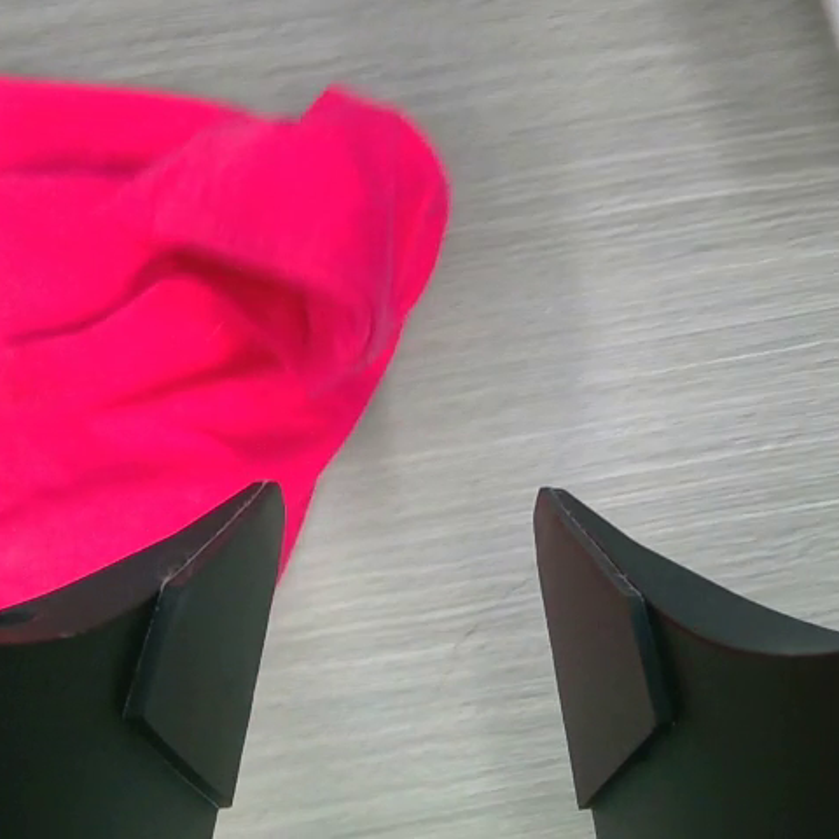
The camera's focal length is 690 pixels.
Test item: indicate whether the crimson cloth at (131, 301) is located left or right of the gripper.
Left.
With 200 mm more along my pointing direction, would I still be short of the crimson cloth at (131, 301)?
No.
